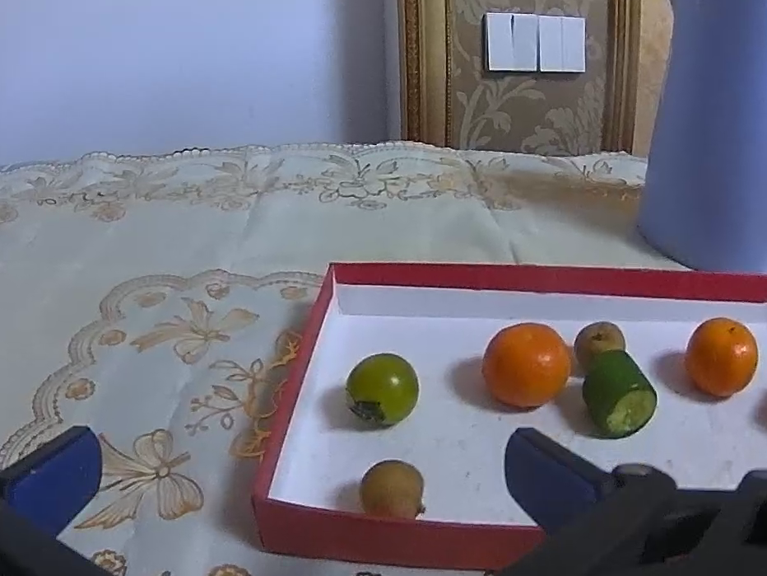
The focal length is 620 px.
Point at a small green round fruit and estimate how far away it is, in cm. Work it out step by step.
Location: (379, 385)
Endpoints: (382, 353), (382, 426)
Span in pixels = 426 - 353 = 73 px
True span: about 3.4 cm
Distance = focal length * true span / span in pixels = 620 * 3.4 / 73 = 28.9 cm
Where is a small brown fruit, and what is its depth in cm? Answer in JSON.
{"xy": [393, 484], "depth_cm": 23.0}
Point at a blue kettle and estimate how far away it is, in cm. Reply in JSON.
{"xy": [732, 191], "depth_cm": 37.0}
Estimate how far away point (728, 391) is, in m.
0.267
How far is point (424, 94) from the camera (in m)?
0.879
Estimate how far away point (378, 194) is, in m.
0.558
